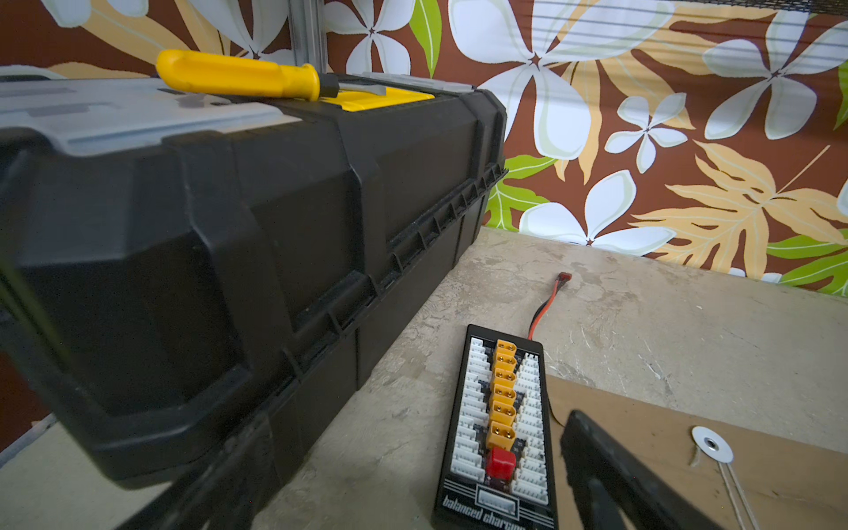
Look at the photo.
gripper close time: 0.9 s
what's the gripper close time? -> 0.9 s
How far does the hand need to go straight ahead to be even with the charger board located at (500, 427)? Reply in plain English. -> The charger board located at (500, 427) is 6.4 cm ahead.
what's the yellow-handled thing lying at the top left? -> It looks like a screwdriver.
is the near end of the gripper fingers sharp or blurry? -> The gripper fingers at the bottom edge look blurry.
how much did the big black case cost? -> Can't tell, nothing in the photo shows its price.
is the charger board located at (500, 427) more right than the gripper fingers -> Yes
